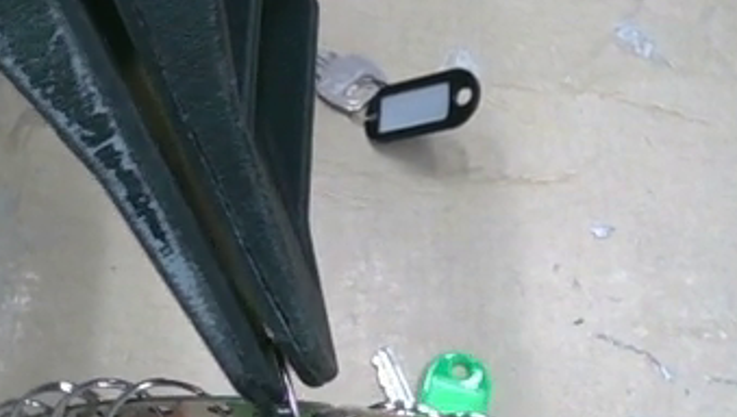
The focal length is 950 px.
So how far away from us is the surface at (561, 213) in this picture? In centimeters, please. Around 34.0 centimeters.
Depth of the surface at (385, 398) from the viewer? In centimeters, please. Somewhere near 30.2 centimeters.
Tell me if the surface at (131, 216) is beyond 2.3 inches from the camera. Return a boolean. true
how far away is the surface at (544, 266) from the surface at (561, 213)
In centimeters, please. I'd say 2.2 centimeters.
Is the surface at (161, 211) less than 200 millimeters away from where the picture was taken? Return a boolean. true
